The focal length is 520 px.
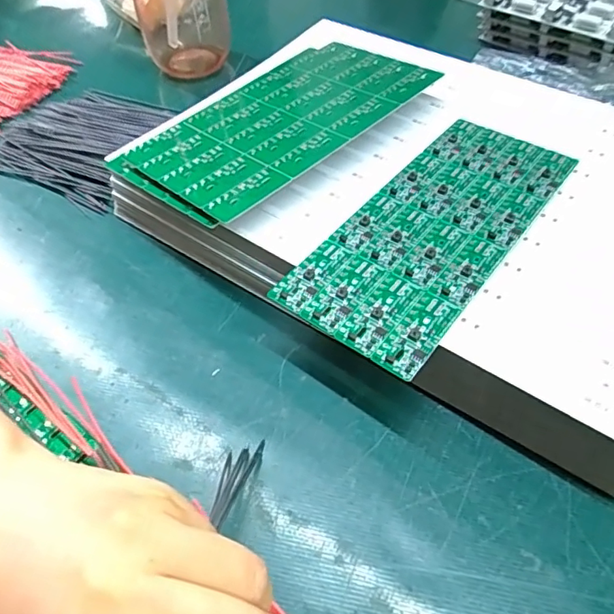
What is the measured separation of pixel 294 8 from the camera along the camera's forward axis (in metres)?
1.217

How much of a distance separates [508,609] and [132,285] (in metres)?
0.251

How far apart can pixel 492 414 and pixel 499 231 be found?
9.7 cm

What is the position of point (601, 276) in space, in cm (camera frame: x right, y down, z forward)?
(14.4, -1.5, 25.3)

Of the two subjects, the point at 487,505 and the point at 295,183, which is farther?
the point at 295,183

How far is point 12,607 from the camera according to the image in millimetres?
141

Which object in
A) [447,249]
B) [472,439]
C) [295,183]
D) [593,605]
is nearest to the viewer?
[593,605]

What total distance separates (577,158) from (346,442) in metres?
0.218

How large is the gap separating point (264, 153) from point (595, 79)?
277 mm

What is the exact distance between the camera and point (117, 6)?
1.699ft

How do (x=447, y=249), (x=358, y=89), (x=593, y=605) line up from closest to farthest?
(x=593, y=605)
(x=447, y=249)
(x=358, y=89)

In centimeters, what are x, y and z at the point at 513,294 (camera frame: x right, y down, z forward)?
(10.0, -0.6, 25.3)

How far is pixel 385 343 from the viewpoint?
0.232 meters

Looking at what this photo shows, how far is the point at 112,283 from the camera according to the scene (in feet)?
1.028

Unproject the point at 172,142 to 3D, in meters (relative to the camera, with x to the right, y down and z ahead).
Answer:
(-0.082, -0.100, 0.316)

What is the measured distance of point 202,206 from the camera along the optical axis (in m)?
0.273

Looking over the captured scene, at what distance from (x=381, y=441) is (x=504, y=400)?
0.059 metres

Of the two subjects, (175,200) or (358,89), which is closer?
(175,200)

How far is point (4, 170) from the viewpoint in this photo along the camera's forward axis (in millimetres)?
387

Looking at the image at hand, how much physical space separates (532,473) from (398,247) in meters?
0.124

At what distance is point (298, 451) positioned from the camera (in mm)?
244

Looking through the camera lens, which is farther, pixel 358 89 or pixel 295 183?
pixel 358 89

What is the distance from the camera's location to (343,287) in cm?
25.3
